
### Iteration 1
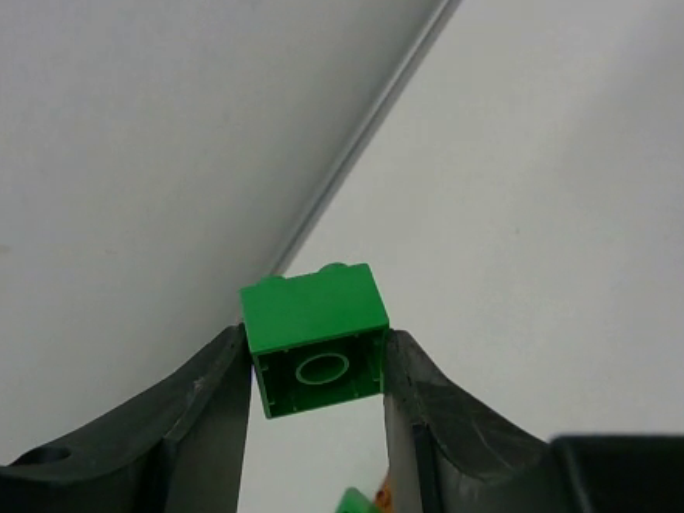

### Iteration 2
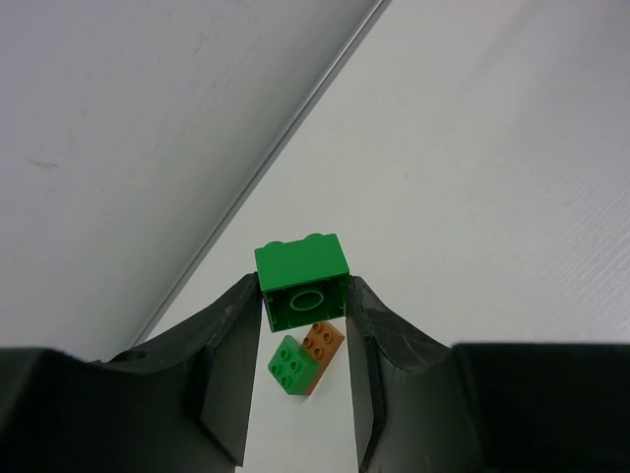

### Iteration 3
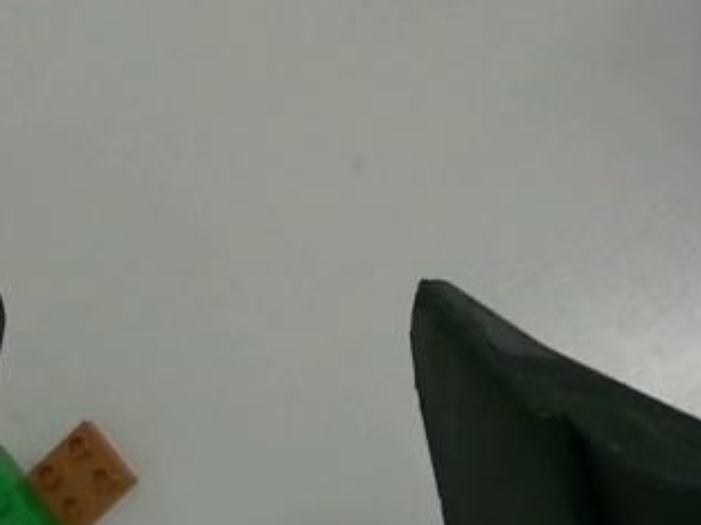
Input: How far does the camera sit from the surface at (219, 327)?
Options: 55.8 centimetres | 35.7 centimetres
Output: 35.7 centimetres
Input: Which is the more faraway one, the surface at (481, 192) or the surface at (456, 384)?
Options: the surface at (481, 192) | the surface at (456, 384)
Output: the surface at (481, 192)
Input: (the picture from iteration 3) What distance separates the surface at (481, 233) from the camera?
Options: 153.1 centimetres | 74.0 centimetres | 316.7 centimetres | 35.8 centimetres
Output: 35.8 centimetres
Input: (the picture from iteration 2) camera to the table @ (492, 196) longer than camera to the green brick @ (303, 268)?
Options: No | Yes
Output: Yes
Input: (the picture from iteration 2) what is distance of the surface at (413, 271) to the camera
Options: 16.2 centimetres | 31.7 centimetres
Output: 31.7 centimetres
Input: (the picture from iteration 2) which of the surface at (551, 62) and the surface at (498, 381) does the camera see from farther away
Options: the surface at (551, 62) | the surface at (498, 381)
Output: the surface at (551, 62)
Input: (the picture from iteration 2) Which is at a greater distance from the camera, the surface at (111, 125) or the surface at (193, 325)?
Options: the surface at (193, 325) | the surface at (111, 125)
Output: the surface at (111, 125)
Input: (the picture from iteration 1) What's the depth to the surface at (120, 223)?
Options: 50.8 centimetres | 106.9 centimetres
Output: 50.8 centimetres
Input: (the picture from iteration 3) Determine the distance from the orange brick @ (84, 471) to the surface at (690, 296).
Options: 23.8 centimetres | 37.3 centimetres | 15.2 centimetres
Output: 23.8 centimetres
